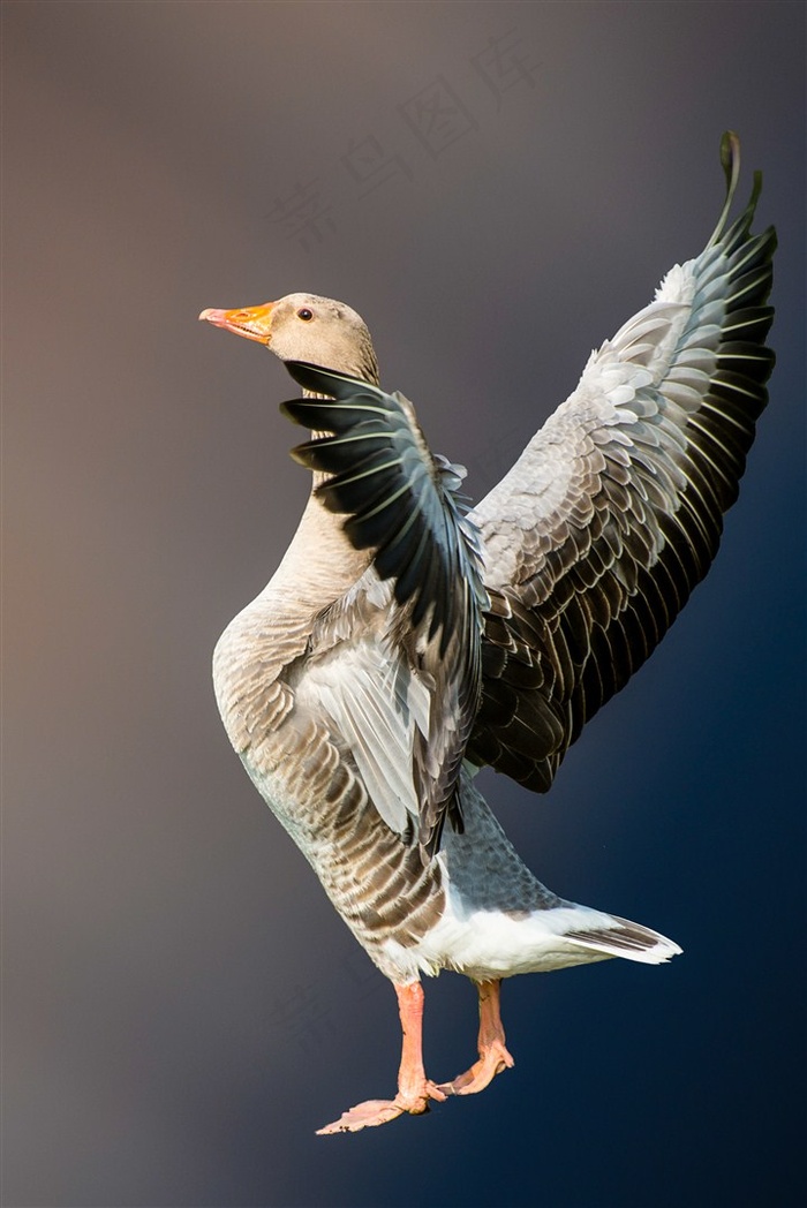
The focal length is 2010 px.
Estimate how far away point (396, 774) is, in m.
1.519
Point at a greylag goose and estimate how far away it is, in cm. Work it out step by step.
Pixel: (482, 627)
Endpoints: (330, 1127), (729, 134)
Apparent span = √((729 - 330)² + (1127 - 134)²) = 1070 px
Real span ≈ 83.0 cm
Depth = focal length × real span / apparent span = 2010 × 83.0 / 1070 = 155.9 cm
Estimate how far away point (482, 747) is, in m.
1.673
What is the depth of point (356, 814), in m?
1.548
